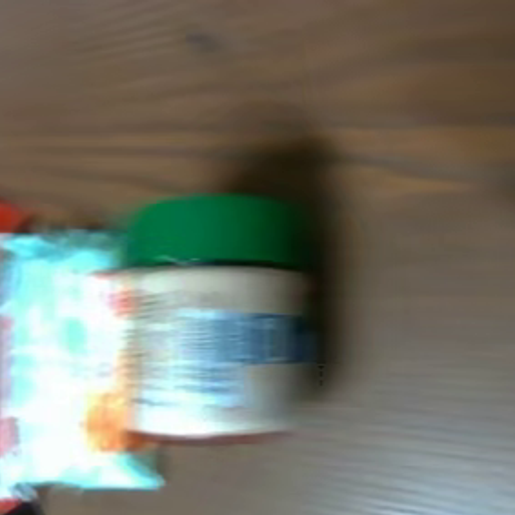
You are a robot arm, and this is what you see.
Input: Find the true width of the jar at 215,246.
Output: 61 mm
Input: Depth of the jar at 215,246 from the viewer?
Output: 200 mm
